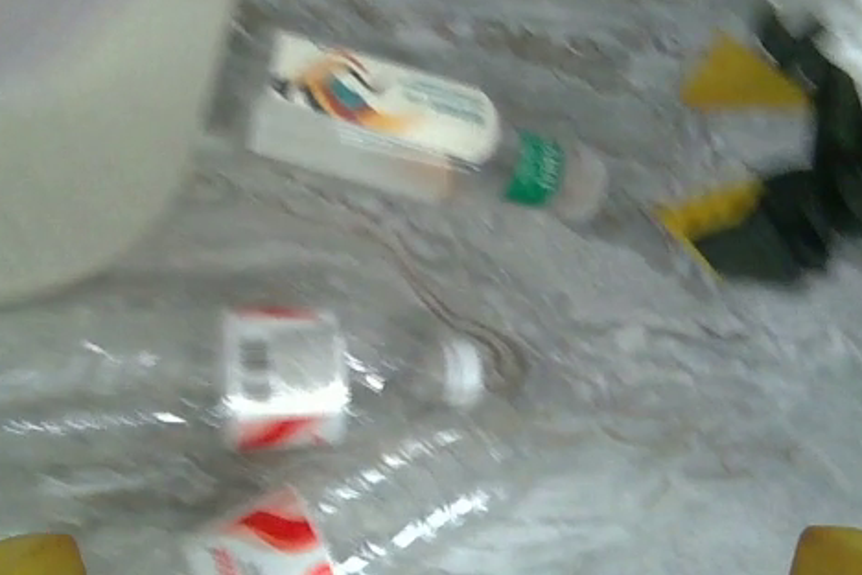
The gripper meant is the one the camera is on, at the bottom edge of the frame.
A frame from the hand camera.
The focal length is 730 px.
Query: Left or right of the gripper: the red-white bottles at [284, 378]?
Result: left
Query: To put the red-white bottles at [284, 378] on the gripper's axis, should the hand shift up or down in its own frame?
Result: down
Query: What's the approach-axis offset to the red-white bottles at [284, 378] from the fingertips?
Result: approximately 0.188 m
